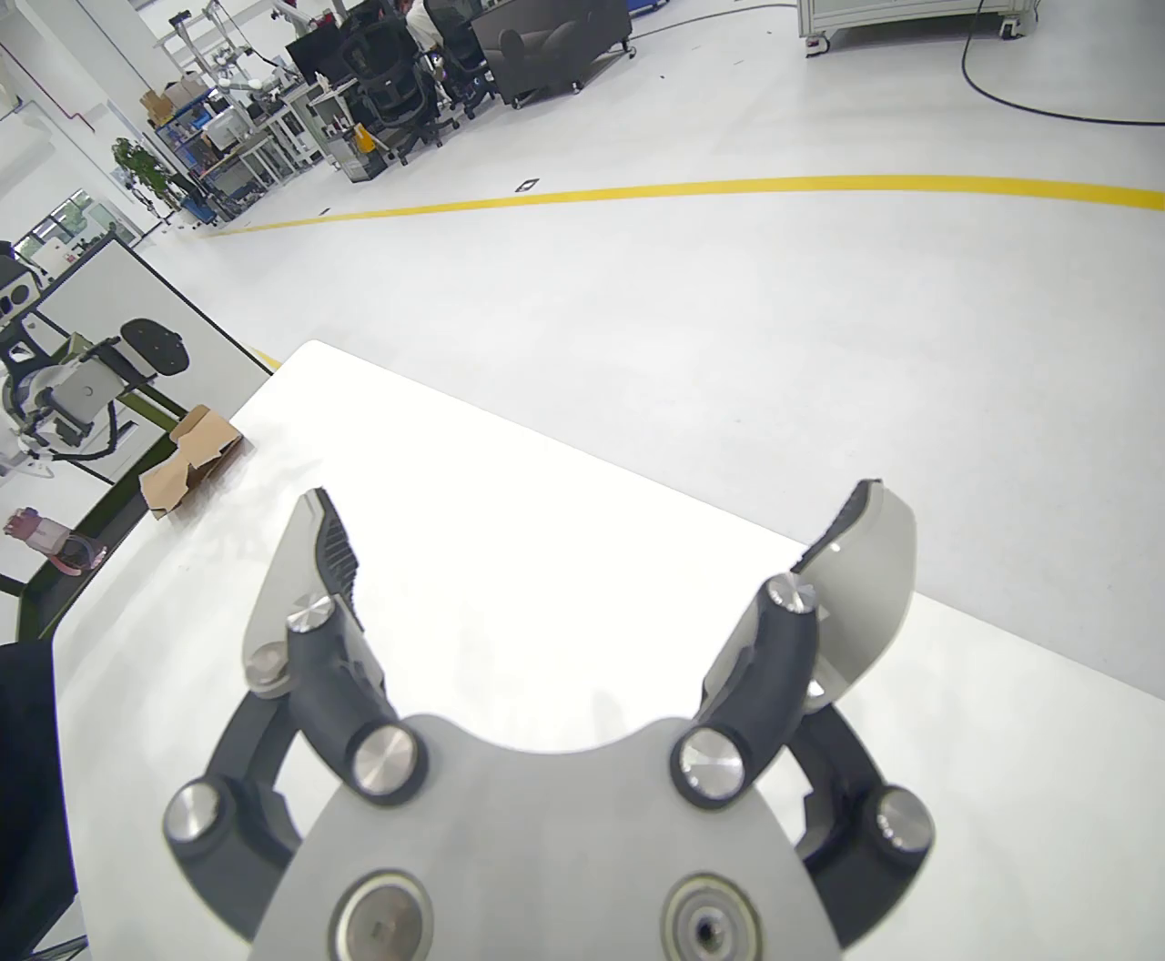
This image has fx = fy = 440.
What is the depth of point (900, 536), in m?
0.078
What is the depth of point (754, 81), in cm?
214.0
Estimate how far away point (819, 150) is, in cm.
157.4
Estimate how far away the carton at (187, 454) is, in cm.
57.0
